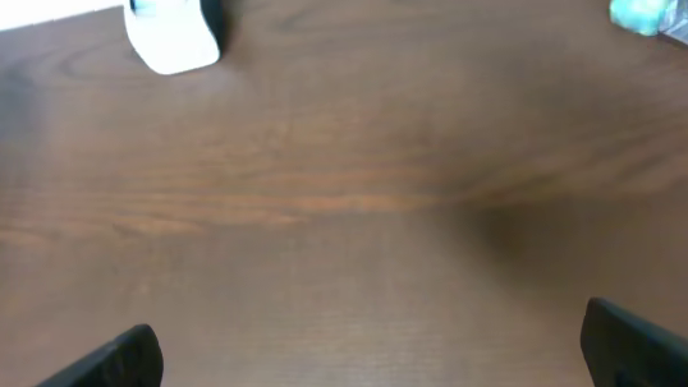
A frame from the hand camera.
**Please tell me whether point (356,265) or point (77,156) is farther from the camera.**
Point (77,156).

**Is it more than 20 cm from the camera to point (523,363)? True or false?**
True.

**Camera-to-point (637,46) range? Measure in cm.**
Approx. 36.1 cm.

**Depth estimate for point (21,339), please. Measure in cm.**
Approx. 39.4 cm.

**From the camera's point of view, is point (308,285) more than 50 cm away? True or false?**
False.

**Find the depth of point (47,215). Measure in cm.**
Approx. 45.2 cm.

